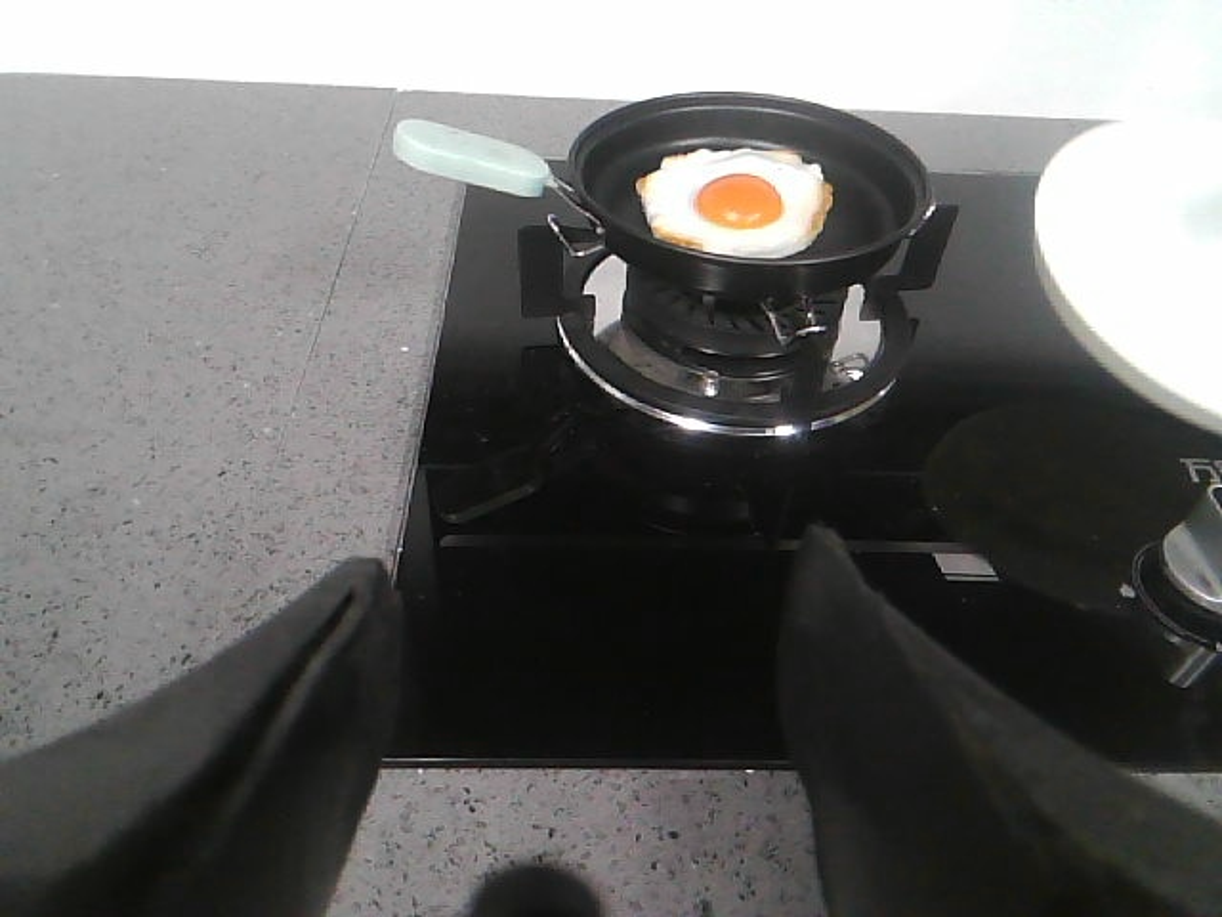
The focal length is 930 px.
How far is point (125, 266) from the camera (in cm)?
50.5
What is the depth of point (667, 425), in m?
0.424
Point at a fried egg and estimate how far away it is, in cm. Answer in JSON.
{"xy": [718, 201], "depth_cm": 42.9}
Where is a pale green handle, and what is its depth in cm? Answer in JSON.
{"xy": [443, 151], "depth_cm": 37.4}
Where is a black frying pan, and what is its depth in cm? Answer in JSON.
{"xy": [881, 180], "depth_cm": 45.6}
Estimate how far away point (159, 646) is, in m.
0.336
